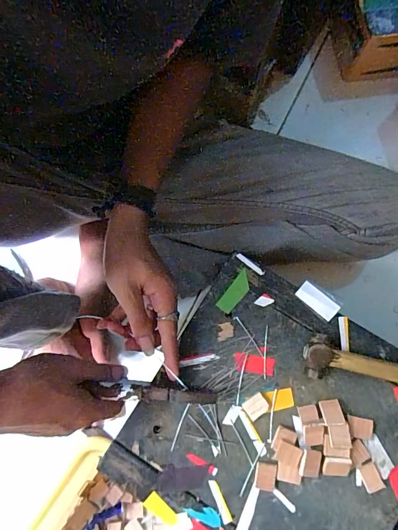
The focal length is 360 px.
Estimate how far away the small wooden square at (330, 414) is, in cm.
36.8
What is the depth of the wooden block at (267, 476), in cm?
36.4
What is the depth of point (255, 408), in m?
0.38
